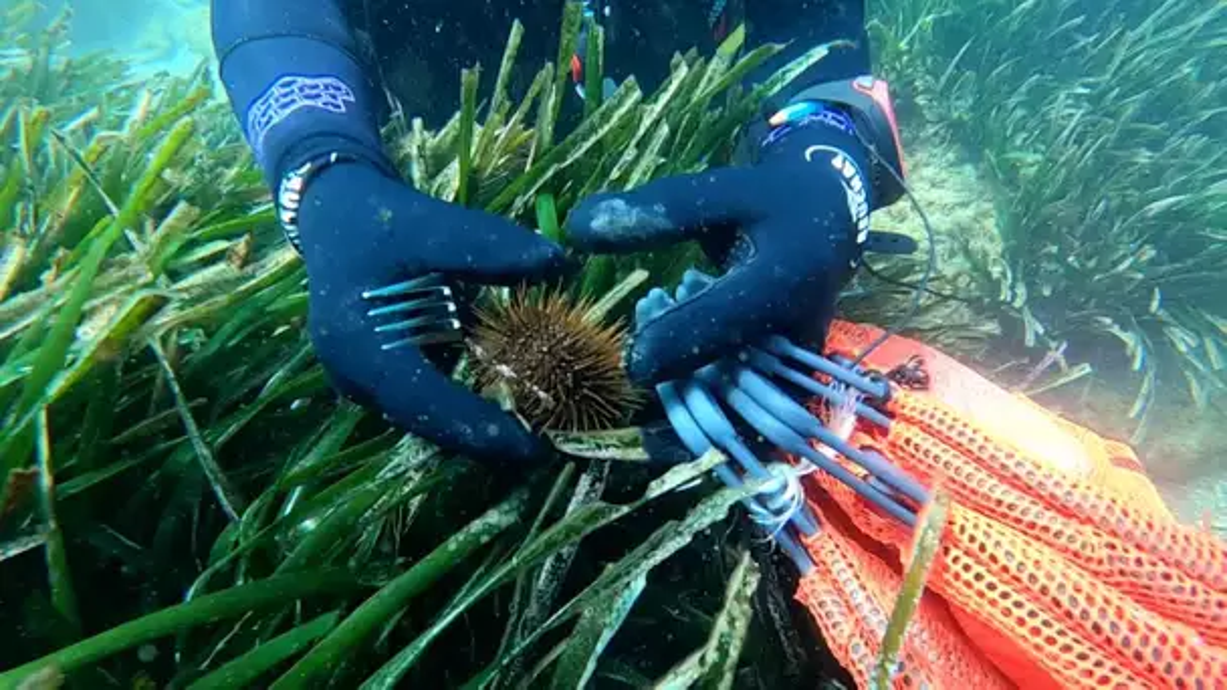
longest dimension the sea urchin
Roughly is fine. ~9 cm
